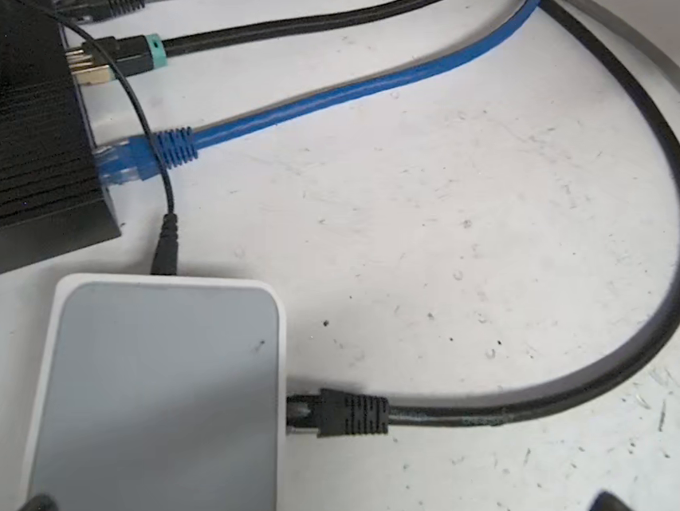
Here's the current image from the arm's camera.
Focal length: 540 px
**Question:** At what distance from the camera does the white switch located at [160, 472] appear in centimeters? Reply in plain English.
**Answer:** I'd say 14.9 centimetres.

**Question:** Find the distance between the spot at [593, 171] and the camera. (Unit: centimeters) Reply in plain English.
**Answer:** Close to 24.3 centimetres.

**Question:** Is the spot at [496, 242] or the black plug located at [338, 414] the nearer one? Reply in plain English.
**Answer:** It's the black plug located at [338, 414].

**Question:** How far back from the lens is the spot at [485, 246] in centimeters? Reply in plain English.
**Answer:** Somewhere near 21.9 centimetres.

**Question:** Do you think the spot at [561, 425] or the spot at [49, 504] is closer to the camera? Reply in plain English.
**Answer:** The spot at [49, 504].

